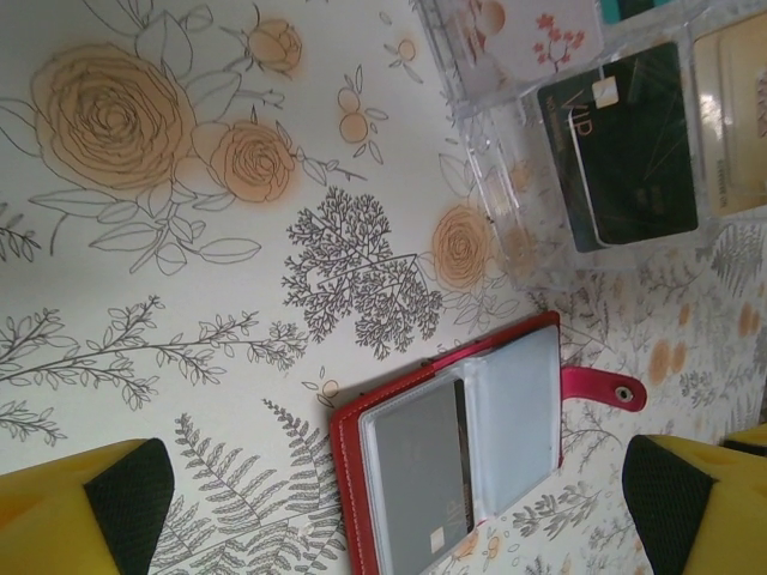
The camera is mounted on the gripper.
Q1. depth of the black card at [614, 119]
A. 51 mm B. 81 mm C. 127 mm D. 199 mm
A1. D

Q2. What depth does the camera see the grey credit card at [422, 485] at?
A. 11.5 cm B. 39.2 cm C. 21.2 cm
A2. C

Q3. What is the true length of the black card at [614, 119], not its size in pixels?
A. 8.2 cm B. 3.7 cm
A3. A

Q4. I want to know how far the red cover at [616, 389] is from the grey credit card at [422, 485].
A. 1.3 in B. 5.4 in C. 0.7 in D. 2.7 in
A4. B

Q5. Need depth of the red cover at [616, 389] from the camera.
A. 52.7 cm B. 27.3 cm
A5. B

